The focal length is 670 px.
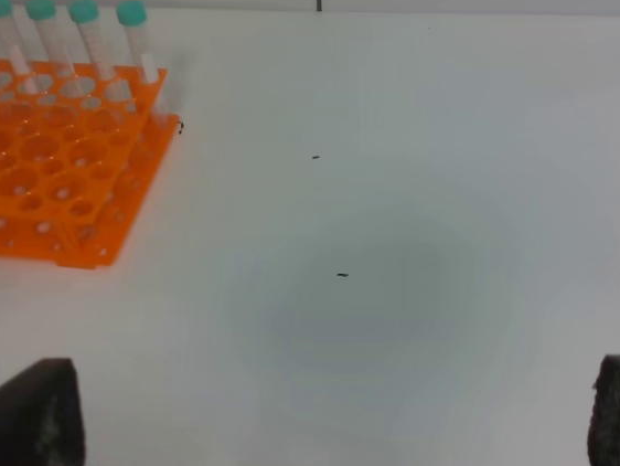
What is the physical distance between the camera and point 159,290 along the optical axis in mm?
470

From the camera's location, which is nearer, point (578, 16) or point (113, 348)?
point (113, 348)

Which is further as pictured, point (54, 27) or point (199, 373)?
point (54, 27)

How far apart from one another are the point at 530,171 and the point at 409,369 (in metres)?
0.205

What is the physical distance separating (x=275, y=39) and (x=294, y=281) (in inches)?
11.57

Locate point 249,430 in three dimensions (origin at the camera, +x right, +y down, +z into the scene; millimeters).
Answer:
(-36, 117, 402)

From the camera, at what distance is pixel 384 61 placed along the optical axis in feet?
2.074

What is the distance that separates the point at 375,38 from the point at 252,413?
1.315 feet

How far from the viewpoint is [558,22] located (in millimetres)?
663

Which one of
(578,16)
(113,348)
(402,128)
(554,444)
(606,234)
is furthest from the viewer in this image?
(578,16)

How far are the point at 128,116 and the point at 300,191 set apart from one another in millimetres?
144

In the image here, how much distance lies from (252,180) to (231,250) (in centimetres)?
7.1

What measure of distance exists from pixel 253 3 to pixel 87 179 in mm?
317

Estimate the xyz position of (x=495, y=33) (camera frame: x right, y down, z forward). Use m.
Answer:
(0.180, -0.193, 0.654)

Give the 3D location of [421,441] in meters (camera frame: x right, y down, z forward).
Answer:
(0.065, 0.121, 0.394)

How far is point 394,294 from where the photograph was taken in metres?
0.461

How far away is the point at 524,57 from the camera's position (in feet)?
2.059

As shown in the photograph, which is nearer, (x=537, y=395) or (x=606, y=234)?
(x=537, y=395)

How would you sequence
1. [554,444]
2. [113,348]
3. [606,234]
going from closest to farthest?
[554,444] < [113,348] < [606,234]

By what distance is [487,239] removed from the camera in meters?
0.490

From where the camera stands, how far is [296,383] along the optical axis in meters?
0.420

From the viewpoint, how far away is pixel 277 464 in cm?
38.8

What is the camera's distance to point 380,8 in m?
0.685
